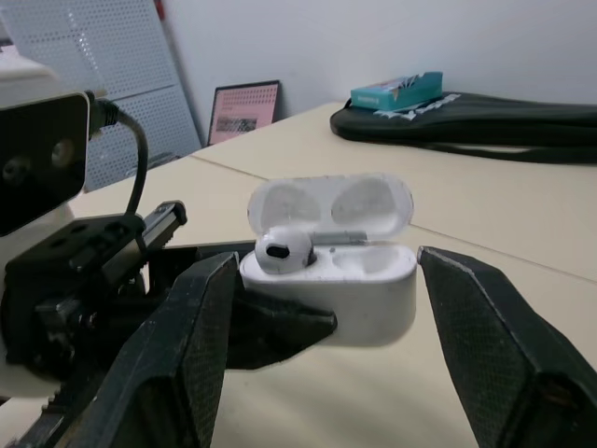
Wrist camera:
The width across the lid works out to 2 cm.
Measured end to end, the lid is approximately 5 cm.
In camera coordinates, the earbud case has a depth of 10 cm.
